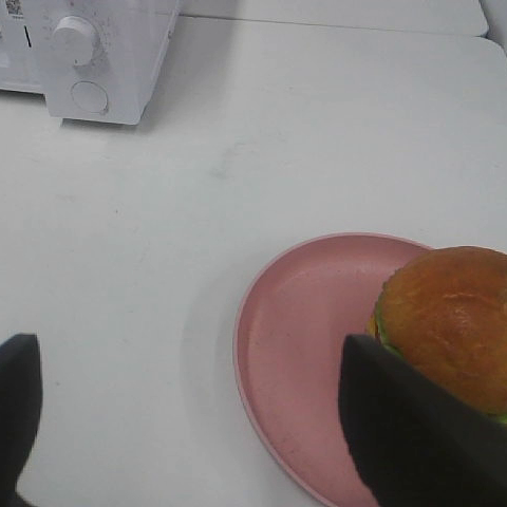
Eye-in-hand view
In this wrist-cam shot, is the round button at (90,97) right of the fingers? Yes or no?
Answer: no
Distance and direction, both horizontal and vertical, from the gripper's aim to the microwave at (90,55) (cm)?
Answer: left 8.0 centimeters and up 5.2 centimeters
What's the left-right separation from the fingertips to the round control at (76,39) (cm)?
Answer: left 8.9 centimeters
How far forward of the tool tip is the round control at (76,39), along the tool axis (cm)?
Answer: about 36.9 centimeters
